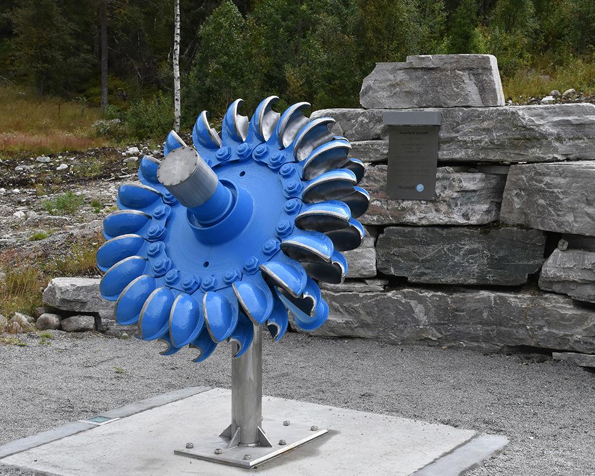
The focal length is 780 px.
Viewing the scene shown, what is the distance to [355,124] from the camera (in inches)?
245

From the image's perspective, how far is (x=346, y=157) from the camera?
3.46 m

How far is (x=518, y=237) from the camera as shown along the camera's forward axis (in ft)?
18.9

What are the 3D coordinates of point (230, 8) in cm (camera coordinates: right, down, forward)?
(-170, -586, 1977)

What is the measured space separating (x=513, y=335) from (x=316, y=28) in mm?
14628

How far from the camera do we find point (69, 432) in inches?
164

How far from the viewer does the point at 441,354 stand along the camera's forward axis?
5891mm

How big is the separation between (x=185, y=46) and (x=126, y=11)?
2220 millimetres

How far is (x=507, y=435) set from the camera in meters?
4.23

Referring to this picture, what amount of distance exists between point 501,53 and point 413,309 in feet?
35.6

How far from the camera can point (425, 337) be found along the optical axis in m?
6.09

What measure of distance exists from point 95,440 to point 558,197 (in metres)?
3.48

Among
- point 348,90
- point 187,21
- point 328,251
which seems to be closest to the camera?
point 328,251

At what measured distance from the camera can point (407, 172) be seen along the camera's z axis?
237 inches

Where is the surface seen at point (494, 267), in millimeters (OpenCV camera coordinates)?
(1483, 222, 5855)

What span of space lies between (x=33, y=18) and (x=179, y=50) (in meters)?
4.86

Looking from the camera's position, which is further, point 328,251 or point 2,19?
point 2,19

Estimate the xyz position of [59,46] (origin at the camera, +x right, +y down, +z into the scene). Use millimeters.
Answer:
(-7962, -6411, 25938)

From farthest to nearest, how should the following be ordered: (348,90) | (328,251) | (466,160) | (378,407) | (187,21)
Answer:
(187,21) → (348,90) → (466,160) → (378,407) → (328,251)

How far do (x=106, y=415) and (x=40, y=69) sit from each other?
23.3 meters

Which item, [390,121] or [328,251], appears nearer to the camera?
[328,251]

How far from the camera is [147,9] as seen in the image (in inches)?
1059

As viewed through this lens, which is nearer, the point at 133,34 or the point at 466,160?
the point at 466,160
